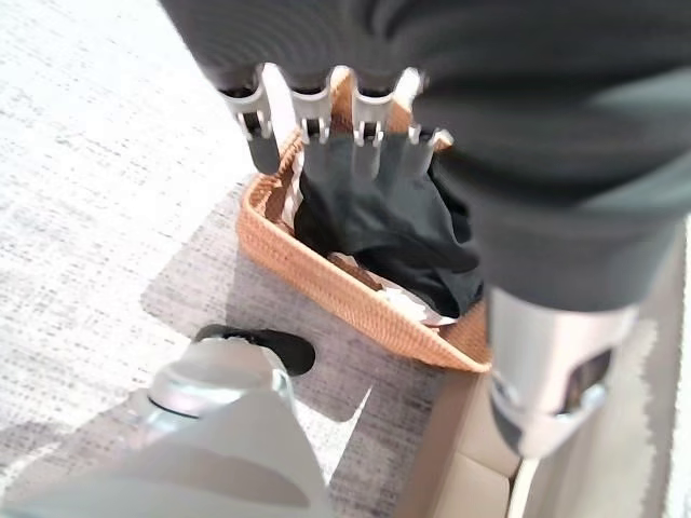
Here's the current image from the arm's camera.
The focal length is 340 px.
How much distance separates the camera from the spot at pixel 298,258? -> 44.7 cm.
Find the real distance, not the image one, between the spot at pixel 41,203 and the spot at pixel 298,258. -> 44.1 cm.
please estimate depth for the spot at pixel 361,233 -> 45.3 cm.
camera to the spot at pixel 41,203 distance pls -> 53.4 cm.
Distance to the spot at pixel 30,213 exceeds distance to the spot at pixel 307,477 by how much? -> 33.8 cm.
